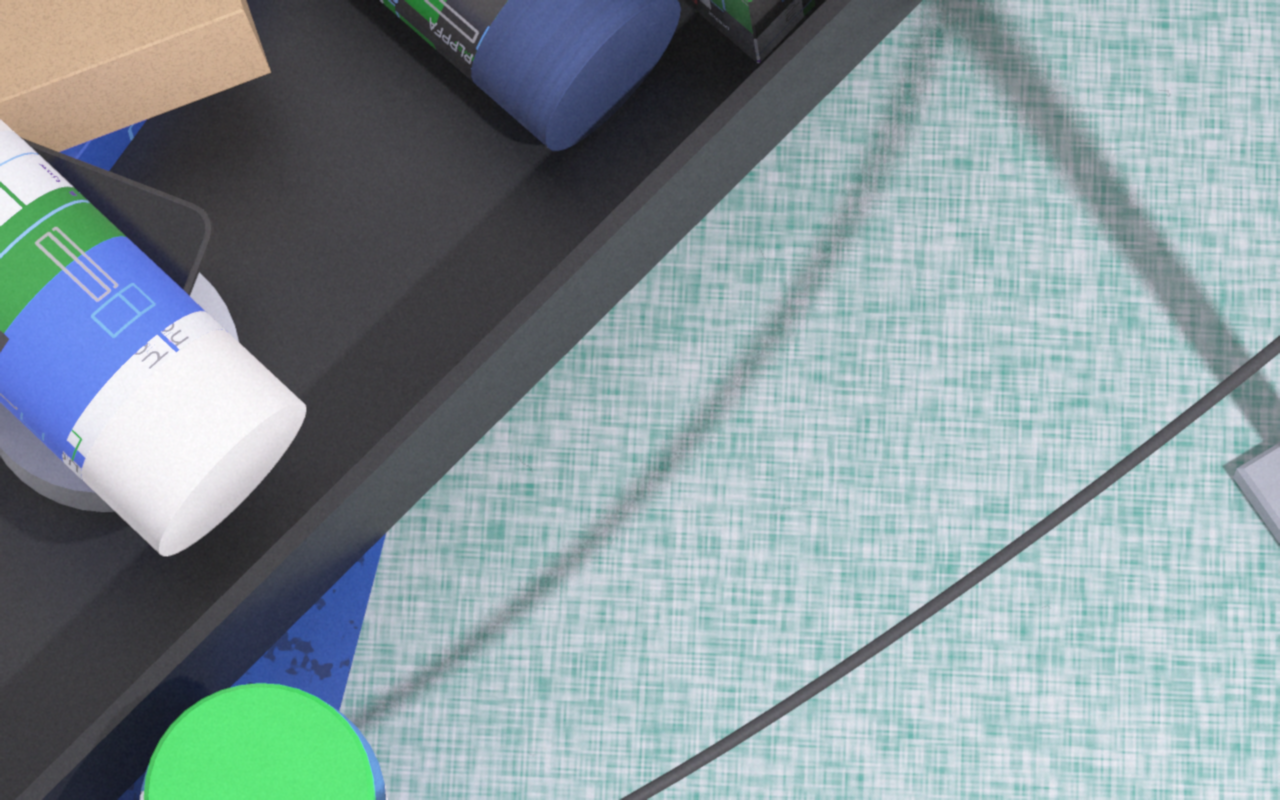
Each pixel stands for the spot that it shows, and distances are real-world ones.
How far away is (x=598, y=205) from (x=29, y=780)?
1.035ft

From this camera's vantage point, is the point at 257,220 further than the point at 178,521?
Yes

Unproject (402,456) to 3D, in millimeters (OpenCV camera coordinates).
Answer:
(-88, 21, 1681)

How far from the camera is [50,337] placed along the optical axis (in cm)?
162.9

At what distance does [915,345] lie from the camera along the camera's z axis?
1763 mm

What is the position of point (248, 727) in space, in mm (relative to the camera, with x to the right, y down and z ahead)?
(-138, 116, 1596)

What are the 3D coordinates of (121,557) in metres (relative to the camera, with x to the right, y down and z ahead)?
(-0.199, 0.060, 1.731)

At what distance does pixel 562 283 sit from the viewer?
66.52 inches

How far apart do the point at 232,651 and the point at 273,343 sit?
0.138 metres

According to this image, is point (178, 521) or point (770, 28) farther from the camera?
point (770, 28)

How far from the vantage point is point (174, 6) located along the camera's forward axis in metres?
1.715

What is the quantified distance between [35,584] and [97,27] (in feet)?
0.701

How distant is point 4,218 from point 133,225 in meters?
0.083

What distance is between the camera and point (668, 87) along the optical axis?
179.4 cm

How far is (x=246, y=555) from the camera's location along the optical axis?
1.731m

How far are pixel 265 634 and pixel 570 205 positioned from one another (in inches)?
8.40

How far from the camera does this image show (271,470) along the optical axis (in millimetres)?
1742

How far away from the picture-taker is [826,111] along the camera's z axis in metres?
1.795

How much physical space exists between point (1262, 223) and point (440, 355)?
12.89 inches

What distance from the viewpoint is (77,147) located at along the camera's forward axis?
1.743 metres
